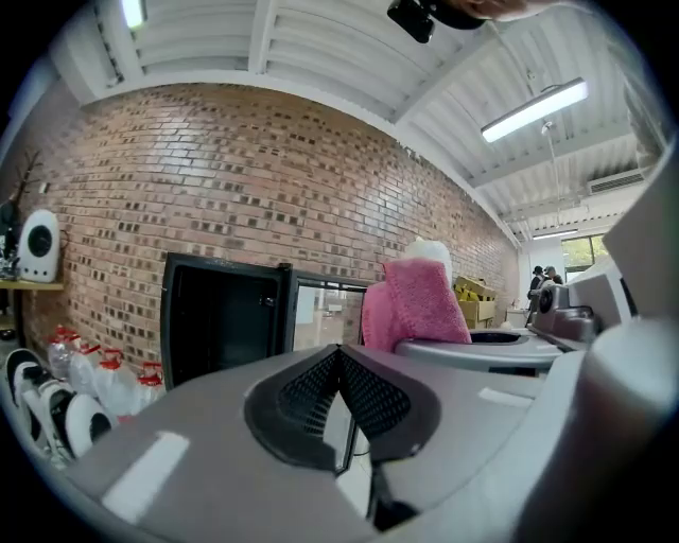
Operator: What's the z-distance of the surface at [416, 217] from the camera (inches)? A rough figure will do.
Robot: 50
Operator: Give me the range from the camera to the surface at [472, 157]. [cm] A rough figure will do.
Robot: 163
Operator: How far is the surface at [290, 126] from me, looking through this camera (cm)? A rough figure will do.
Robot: 86
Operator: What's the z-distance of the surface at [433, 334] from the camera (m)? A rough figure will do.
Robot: 0.09
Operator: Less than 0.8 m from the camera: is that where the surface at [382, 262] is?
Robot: Nope
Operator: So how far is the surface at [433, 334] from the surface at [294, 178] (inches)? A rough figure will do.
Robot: 40
